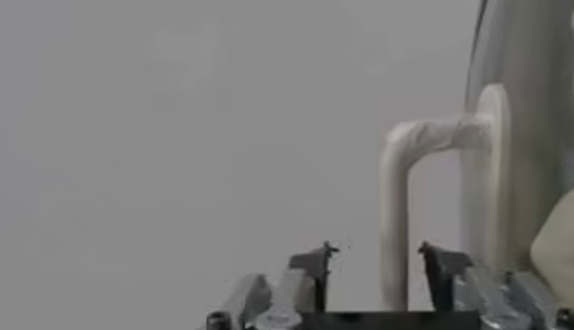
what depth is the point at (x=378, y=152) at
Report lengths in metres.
0.505m.
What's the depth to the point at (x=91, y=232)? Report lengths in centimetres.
52.7cm.
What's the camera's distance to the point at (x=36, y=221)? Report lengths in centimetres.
53.1cm.
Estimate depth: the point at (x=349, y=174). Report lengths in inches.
20.0in.
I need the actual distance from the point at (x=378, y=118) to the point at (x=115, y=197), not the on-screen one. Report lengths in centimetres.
26.0cm.
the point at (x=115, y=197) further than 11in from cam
Yes.
